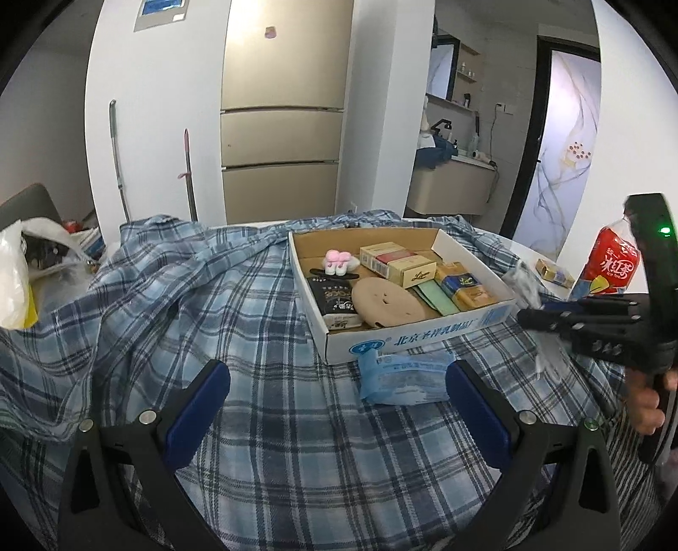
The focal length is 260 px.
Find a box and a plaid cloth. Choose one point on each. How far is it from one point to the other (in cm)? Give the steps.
Box: pixel (392, 261), depth ≈ 30.6 cm
Plaid cloth: pixel (297, 463), depth ≈ 14.4 cm
Difference in the image plane ≈ 17.5 cm
Depth difference = 30.6 - 14.4 = 16.2 cm
Distance = sqrt(difference in the image plane^2 + depth difference^2) = sqrt(17.5^2 + 16.2^2) = 23.8 cm
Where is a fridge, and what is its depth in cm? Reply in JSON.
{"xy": [259, 171], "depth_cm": 99.0}
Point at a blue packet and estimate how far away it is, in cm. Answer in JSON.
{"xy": [394, 379], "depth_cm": 18.2}
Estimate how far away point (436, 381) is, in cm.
18.3
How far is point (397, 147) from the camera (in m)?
1.232
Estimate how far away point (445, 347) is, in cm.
24.6
